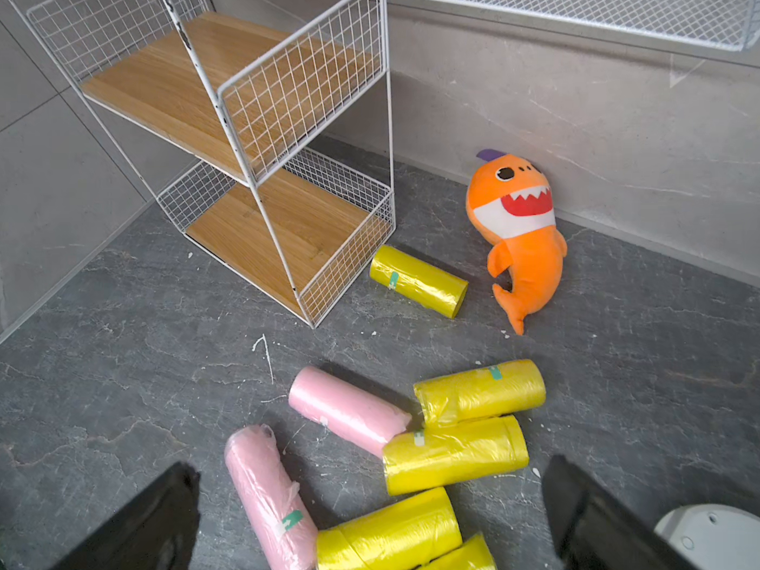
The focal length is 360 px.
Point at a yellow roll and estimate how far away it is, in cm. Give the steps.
Location: (389, 542)
Endpoints: (318, 569), (454, 516)
Size in the image = √((454 - 318)² + (569 - 516)²) = 146 px
Real size ≈ 13.0 cm
Distance = focal length × real size / size in the image = 360 × 13.0 / 146 = 32.1 cm
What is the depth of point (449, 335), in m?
0.478
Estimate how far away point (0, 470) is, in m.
0.435
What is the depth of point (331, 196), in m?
0.615
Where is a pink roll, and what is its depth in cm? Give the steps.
Location: (364, 420)
Endpoints: (293, 383), (395, 435)
Size in the image = √((395 - 293)² + (435 - 383)²) = 114 px
Real size ≈ 12.7 cm
Distance = focal length × real size / size in the image = 360 × 12.7 / 114 = 40.1 cm
